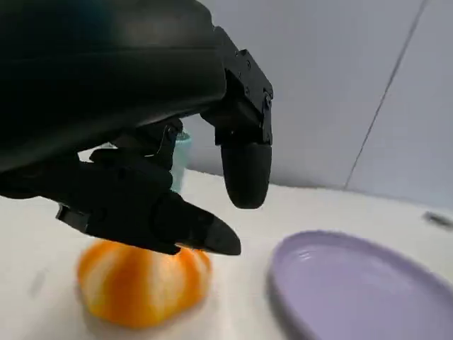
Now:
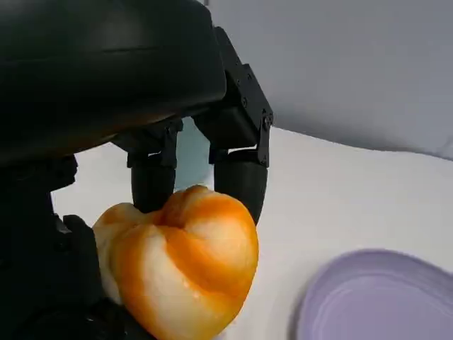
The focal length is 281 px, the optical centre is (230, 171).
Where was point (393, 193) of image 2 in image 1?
[317, 210]
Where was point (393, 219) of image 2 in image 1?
[320, 224]
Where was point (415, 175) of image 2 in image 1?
[329, 200]
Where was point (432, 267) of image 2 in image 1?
[350, 239]
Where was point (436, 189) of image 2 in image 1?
[345, 207]
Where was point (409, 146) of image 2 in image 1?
[321, 183]
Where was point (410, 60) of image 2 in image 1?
[307, 119]
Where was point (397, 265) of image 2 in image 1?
[328, 241]
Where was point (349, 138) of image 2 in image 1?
[277, 181]
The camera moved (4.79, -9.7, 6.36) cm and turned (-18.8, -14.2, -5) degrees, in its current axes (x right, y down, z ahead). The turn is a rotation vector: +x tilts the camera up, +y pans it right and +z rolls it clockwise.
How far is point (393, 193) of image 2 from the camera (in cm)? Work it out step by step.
In image 1: (317, 210)
Lens distortion: small
Without the rotation = (317, 210) rotated by (18.8, 14.2, 5) degrees = (402, 127)
Disparity in y = 127 - 193 = -66 px
Pixels from centre = 127 - 171 = -44 px
Depth = (focal length × move down - pixels from centre × move ahead) / disparity = (281 × (-9.7) - (-44) × 6.36) / (-66) = (-2725.7 - (-279.84)) / (-66) = -2445.86 / (-66) = 37.1 cm
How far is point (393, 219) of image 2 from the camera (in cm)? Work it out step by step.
In image 1: (320, 224)
Lens distortion: small
Without the rotation = (320, 224) rotated by (18.8, 14.2, 5) degrees = (402, 143)
Disparity in y = 143 - 219 = -76 px
Pixels from centre = 143 - 171 = -28 px
Depth = (focal length × move down - pixels from centre × move ahead) / disparity = (281 × (-9.7) - (-28) × 6.36) / (-76) = (-2725.7 - (-178.08)) / (-76) = -2547.62 / (-76) = 33.5 cm
